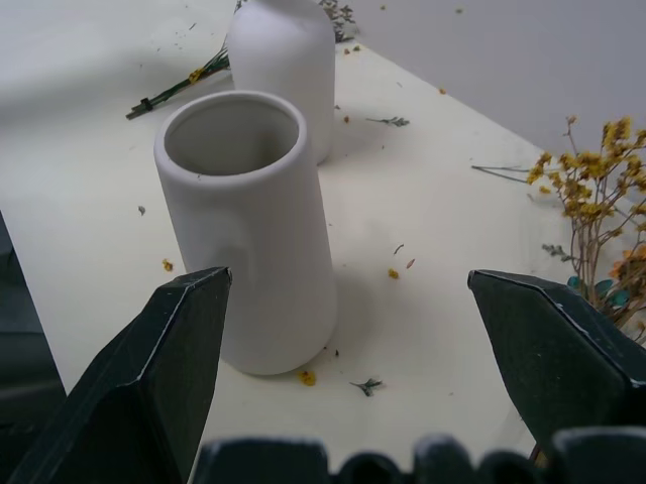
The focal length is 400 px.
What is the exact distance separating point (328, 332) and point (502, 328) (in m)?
0.143

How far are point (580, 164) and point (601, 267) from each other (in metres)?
0.078

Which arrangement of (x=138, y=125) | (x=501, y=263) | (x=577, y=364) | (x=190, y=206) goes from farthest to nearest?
(x=138, y=125)
(x=501, y=263)
(x=190, y=206)
(x=577, y=364)

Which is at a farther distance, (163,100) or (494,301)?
(163,100)

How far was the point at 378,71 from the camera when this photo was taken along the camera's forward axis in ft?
1.423

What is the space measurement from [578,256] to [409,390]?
16.5 cm

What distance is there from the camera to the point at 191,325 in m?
0.075

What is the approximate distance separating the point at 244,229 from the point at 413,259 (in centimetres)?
16.5

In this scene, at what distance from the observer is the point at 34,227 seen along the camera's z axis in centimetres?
29.2

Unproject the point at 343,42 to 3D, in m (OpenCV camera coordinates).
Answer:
(0.031, -0.236, 0.472)

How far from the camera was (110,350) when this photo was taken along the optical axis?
6.3 cm

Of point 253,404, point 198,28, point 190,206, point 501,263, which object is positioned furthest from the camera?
point 198,28

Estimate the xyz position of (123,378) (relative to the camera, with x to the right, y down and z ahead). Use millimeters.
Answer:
(-28, 20, 58)

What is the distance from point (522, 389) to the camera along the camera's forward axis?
3.22 inches

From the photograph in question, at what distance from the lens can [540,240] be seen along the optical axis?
291 millimetres

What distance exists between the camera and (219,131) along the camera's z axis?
17.3 centimetres

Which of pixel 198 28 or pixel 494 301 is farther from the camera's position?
pixel 198 28

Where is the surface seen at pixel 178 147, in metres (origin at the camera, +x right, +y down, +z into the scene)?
(-0.055, -0.037, 0.158)

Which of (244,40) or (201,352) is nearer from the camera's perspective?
(201,352)

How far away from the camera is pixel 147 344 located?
0.063 m

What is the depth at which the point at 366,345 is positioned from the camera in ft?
0.781

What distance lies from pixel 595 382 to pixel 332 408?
0.170 meters

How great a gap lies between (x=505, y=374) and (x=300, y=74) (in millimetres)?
233
